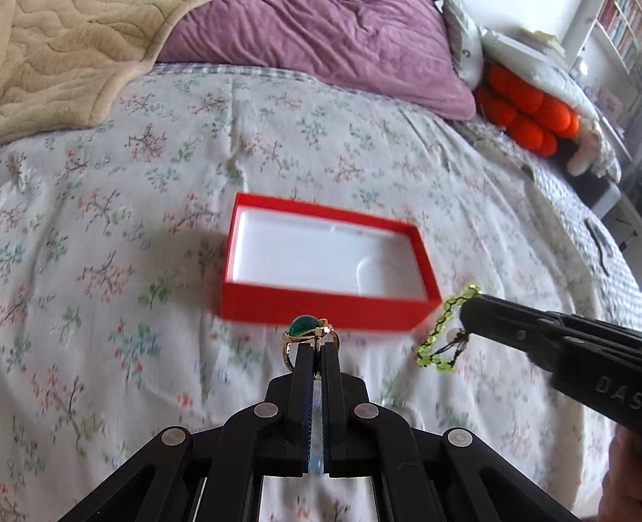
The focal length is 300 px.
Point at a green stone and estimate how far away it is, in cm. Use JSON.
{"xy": [304, 323], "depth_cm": 13.2}
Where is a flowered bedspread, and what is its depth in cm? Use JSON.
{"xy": [114, 216], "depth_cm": 24.5}
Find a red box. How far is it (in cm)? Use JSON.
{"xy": [286, 247], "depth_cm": 25.0}
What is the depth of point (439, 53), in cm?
59.9
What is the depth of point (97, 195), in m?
0.252
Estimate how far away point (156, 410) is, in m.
0.168
